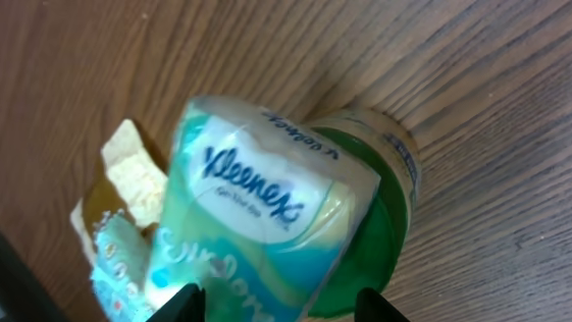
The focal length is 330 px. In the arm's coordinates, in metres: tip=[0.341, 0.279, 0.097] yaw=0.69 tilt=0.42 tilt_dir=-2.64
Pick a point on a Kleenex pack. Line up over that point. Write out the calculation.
Kleenex pack: pixel (256, 220)
Going straight down, the gripper lands at: (287, 303)
Offset right in the image ≈ -0.006 m
Offset up in the image ≈ 0.029 m
Image right, in the arm's axes = (cos(yaw), sin(yaw)) = (cos(0.69), sin(0.69)) = (0.771, 0.637)
Image up, in the arm's axes = (-sin(yaw), cos(yaw)) = (-0.637, 0.771)
Move = offset right · image right + offset up · image up = -0.006 · (0.771, 0.637) + 0.029 · (-0.637, 0.771) = (-0.023, 0.019) m
Target = tip + move = (0.341, 0.279) + (-0.023, 0.019) = (0.318, 0.298) m
Length of the move = √((-0.023)² + 0.019²) = 0.030 m
Lined up before moving (within 0.02 m)? 0.030 ≥ 0.02, so no
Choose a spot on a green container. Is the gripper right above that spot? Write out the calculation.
Green container: pixel (374, 245)
Going straight down, the gripper lands at: (287, 303)
Offset right in the image ≈ 0.019 m
Offset up in the image ≈ 0.013 m
Image right, in the arm's axes = (cos(yaw), sin(yaw)) = (cos(0.69), sin(0.69)) = (0.771, 0.637)
Image up, in the arm's axes = (-sin(yaw), cos(yaw)) = (-0.637, 0.771)
Move = offset right · image right + offset up · image up = 0.019 · (0.771, 0.637) + 0.013 · (-0.637, 0.771) = (0.006, 0.022) m
Target = tip + move = (0.341, 0.279) + (0.006, 0.022) = (0.347, 0.301) m
Length of the move = √(0.006² + 0.022²) = 0.023 m
Lined up (within 0.02 m)? 0.023 ≥ 0.02, so no
